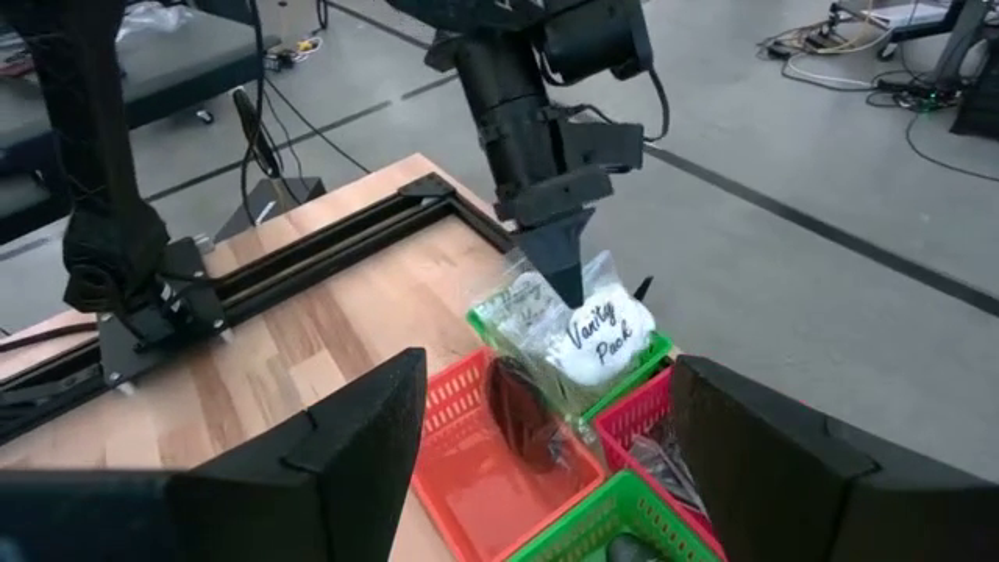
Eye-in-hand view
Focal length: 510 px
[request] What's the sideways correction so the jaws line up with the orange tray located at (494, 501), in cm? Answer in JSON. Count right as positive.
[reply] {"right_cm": -1.5}
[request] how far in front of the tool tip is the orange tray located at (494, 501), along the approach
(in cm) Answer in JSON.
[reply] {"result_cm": 21.6}
